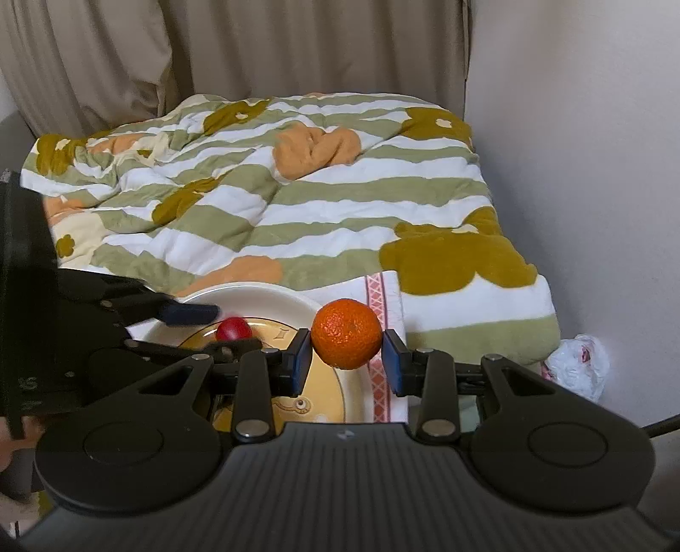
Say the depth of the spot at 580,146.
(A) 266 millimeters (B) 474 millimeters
(B)
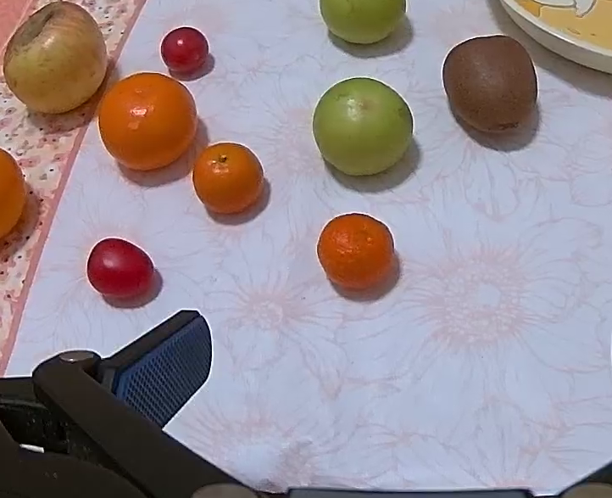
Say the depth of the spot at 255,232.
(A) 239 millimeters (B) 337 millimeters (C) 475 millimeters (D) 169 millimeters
(B)
